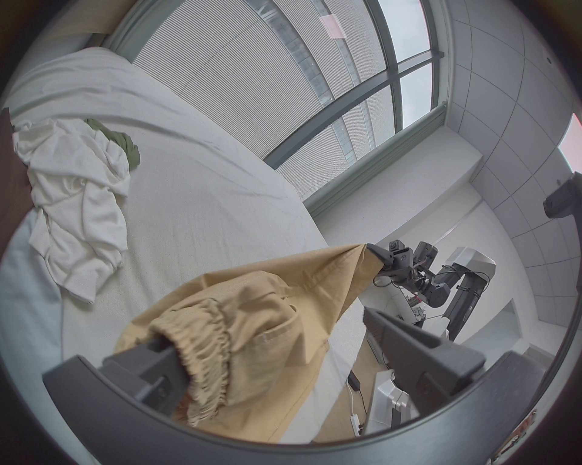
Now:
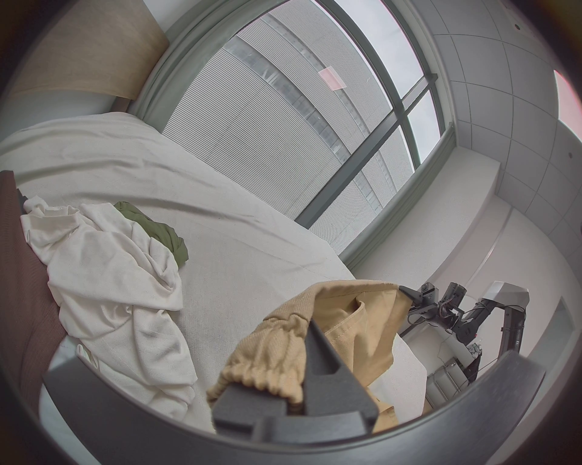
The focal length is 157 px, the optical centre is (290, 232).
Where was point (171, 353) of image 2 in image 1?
[109, 221]
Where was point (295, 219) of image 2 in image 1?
[263, 157]
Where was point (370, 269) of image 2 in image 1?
[333, 220]
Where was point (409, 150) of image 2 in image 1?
[394, 111]
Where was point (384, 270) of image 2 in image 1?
[346, 223]
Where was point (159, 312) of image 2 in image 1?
[105, 188]
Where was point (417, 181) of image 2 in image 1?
[395, 143]
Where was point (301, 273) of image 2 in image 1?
[253, 198]
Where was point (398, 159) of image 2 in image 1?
[383, 117]
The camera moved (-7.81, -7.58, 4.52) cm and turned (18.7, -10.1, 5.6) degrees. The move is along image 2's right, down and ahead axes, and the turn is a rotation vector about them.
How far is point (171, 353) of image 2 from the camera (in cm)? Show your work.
Match in image 1: (109, 221)
Lens distortion: too large to triangulate
Depth ~ 11.4 cm
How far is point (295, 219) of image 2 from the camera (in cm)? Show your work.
Match in image 1: (263, 157)
Lens distortion: small
With the camera's turn undone = (263, 157) rotated by (-18.7, 10.1, -5.6) degrees = (288, 215)
Shift in x = 288 - 295 = -7 px, too small to triangulate
Depth ~ 153.6 cm
